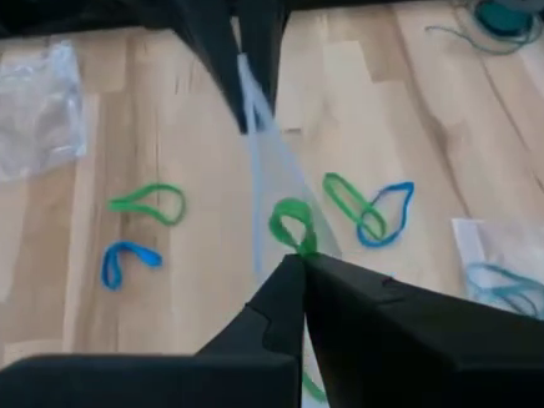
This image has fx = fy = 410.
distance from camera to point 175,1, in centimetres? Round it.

I'd say 11 cm.

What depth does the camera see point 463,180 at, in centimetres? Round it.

The camera is 38 cm from point 463,180.

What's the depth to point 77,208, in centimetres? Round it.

Roughly 36 cm from the viewpoint.

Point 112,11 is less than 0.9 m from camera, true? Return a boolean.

True

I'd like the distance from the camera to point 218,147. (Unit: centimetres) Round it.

Roughly 39 cm from the viewpoint.

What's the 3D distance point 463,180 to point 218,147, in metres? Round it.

Roughly 0.23 m.

